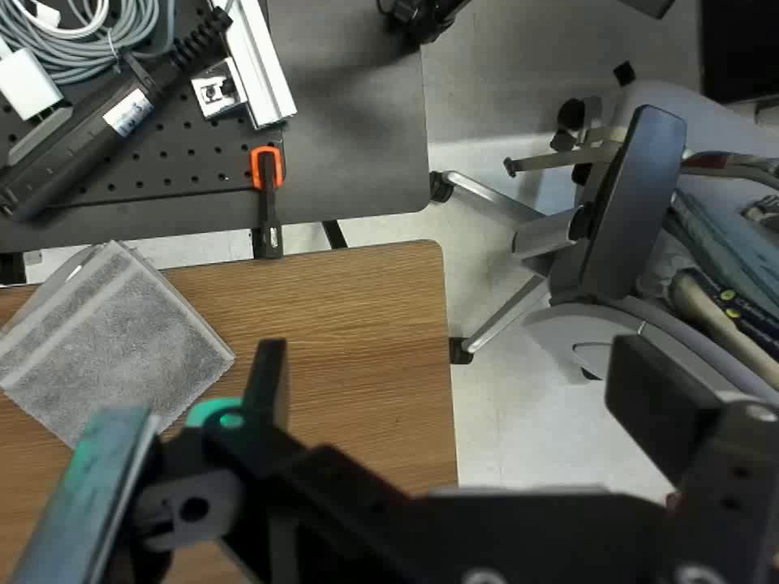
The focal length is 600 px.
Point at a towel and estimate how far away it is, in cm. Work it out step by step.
Position in the image: (110, 349)
Endpoints: (35, 419), (176, 289)
Apparent size = √((176 − 35)² + (419 − 289)²) = 192 px
True size ≈ 18.0 cm
Distance = focal length × true size ÷ apparent size = 600 × 18.0 ÷ 192 = 56.2 cm
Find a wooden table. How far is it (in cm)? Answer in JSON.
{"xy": [351, 325], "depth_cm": 65.3}
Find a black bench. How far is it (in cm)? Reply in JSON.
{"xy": [358, 162], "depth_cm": 63.2}
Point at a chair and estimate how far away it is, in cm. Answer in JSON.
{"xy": [623, 195], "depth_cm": 80.3}
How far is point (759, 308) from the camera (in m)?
0.789
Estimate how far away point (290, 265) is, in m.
0.630
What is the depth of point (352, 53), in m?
0.615
